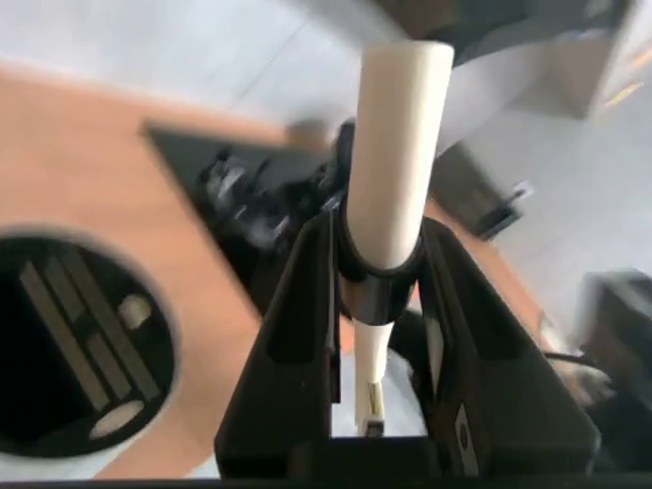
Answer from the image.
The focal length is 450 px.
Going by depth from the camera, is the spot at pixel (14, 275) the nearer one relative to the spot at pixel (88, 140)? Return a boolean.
True

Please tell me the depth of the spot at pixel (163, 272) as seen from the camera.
61.0cm

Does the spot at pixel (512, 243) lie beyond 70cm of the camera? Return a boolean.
True

